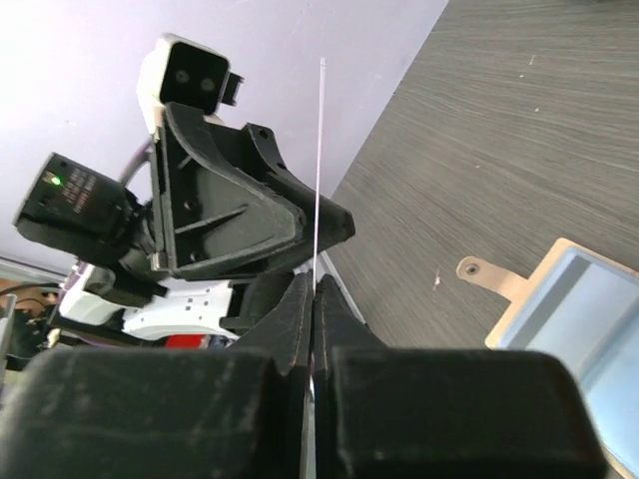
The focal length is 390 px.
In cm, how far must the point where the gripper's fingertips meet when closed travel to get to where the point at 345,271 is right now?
40.2

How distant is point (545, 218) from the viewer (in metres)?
0.316

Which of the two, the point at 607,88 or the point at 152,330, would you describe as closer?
the point at 607,88

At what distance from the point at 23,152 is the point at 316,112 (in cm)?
45.5

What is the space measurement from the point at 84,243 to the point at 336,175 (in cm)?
50.6

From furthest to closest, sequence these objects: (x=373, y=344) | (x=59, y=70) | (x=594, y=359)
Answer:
(x=59, y=70), (x=594, y=359), (x=373, y=344)

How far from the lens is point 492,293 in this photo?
1.093 ft

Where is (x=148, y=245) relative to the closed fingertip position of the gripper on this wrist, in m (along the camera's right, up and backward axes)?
(-0.119, 0.013, -0.124)

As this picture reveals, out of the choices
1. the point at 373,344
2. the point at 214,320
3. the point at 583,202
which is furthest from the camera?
the point at 214,320

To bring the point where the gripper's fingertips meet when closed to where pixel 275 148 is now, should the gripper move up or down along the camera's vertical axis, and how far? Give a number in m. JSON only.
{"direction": "up", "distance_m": 0.078}

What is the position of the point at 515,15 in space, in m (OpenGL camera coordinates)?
(0.219, 0.252, -0.435)

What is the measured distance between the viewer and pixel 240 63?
59.6cm

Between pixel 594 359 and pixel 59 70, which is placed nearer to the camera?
pixel 594 359

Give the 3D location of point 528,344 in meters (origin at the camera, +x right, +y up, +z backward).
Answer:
(0.152, -0.077, -0.284)

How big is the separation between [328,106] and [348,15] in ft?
0.453

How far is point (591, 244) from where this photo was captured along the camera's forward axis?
27.7 centimetres

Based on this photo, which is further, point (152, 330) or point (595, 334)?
point (152, 330)

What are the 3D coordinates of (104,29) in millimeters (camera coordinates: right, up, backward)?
(-299, 290, -534)

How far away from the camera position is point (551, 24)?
38.5 centimetres

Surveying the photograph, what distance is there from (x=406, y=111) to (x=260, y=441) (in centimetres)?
57.6

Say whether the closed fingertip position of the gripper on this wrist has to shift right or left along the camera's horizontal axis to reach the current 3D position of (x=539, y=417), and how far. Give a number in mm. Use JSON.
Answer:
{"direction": "right", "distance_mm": 20}

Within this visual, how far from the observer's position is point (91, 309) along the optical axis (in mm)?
460

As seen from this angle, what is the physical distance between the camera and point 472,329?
13.28 inches

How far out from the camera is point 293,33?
0.593 meters

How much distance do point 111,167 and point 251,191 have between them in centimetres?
54.1

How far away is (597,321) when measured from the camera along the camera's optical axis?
249mm

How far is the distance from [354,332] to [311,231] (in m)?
0.099
